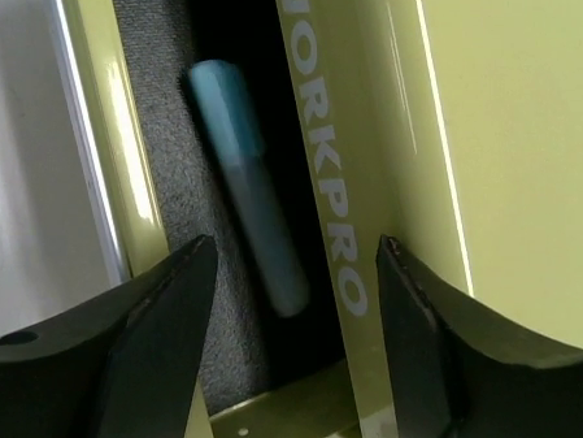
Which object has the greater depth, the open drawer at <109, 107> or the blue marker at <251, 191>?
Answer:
The blue marker is further.
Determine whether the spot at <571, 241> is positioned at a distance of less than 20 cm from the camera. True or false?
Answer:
true
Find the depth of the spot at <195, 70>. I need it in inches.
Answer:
Approximately 8.5 in.
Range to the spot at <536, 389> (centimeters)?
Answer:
Roughly 4.7 cm.
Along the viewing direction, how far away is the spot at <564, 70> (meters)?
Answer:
The camera is 0.155 m from the spot at <564, 70>.
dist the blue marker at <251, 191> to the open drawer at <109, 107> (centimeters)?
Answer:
Estimated: 8.0 cm.
